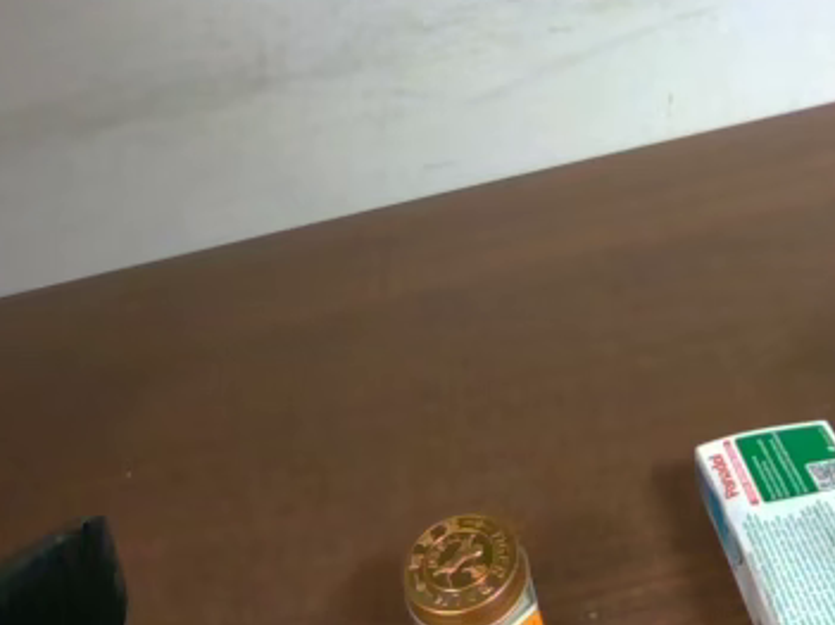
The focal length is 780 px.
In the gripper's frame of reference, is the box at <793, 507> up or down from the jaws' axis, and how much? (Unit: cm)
down by 11.2
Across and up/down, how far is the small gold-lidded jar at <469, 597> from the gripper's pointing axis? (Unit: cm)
left by 0.9, down by 11.7
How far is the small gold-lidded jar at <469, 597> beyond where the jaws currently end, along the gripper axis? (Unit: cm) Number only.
9.7
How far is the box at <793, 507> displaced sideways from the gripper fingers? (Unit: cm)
right by 9.9
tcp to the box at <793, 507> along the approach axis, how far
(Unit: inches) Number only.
5.1
